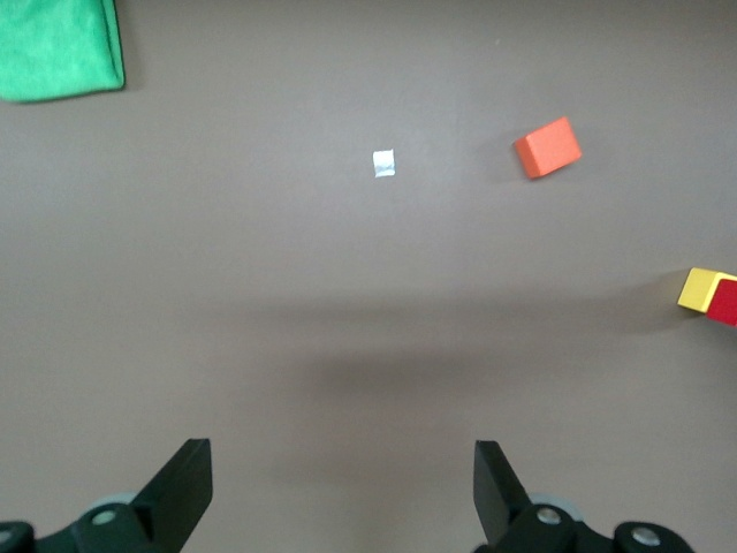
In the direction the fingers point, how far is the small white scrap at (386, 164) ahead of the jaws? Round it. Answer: 16 inches
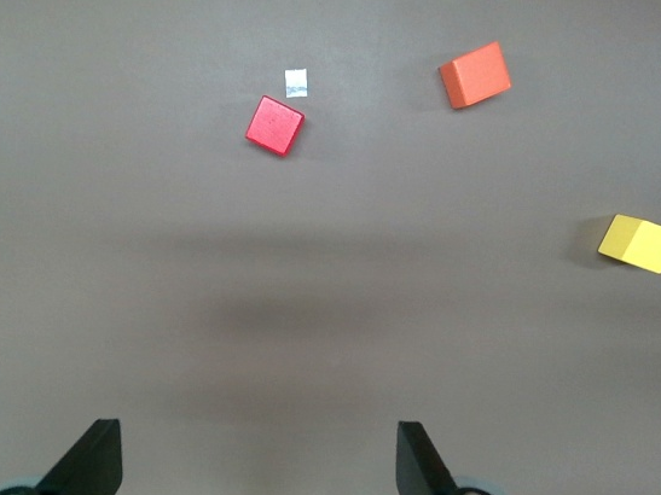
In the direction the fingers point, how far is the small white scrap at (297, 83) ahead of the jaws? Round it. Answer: 15 inches
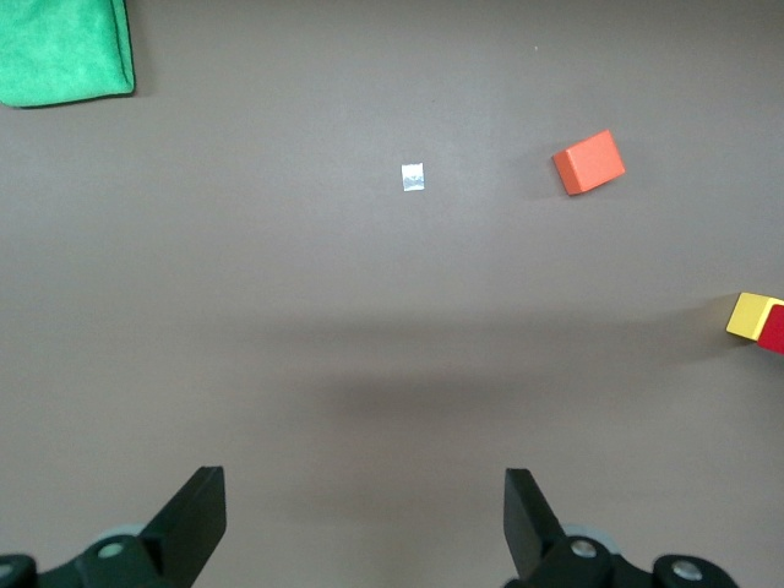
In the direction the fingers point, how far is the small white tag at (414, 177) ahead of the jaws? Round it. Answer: 16 inches
